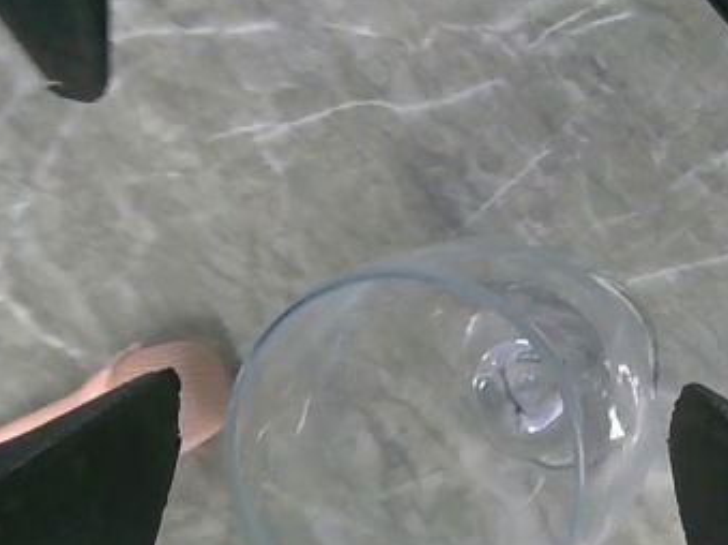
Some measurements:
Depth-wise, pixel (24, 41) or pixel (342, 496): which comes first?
Pixel (24, 41)
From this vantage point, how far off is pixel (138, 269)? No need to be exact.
About 392 mm
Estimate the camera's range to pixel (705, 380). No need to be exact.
About 298 mm
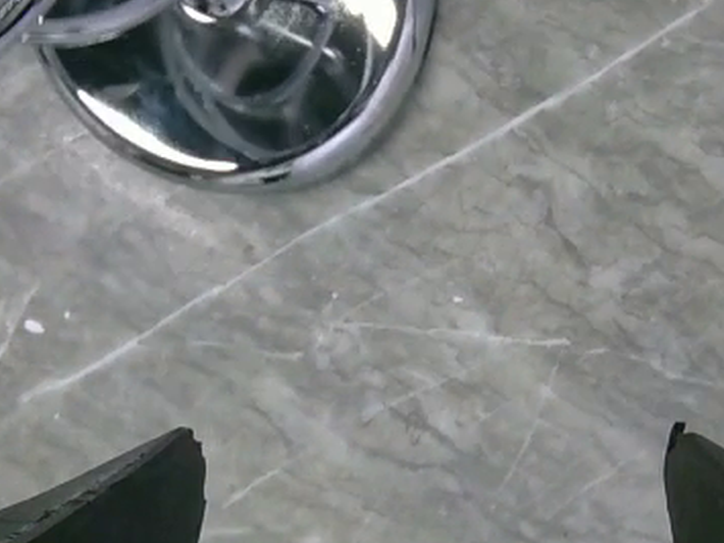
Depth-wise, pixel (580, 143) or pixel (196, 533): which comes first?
Pixel (196, 533)
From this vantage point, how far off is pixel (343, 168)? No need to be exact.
About 312 mm
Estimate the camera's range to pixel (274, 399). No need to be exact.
About 330 mm
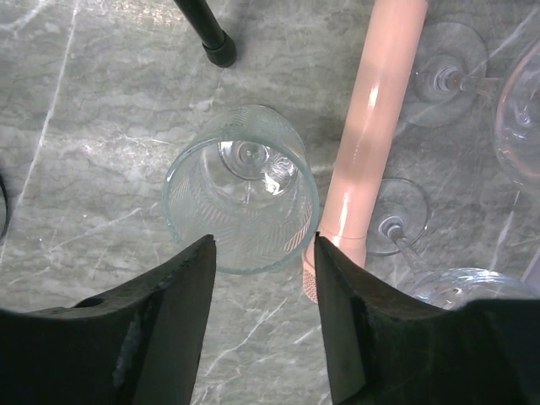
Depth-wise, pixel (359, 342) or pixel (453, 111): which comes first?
Pixel (359, 342)
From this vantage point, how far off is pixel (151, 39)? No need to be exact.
About 216 mm
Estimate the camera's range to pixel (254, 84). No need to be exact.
About 229 mm
